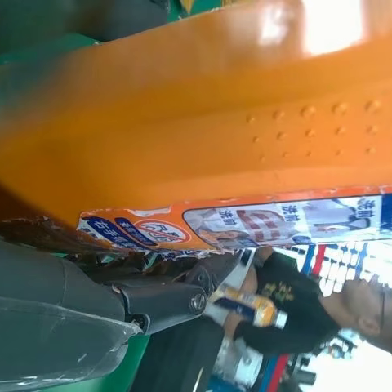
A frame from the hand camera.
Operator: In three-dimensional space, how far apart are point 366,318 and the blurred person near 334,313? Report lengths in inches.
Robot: 4 inches
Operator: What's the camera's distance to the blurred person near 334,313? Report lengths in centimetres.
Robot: 114 centimetres
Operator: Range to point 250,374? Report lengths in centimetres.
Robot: 89 centimetres
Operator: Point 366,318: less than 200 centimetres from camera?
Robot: yes
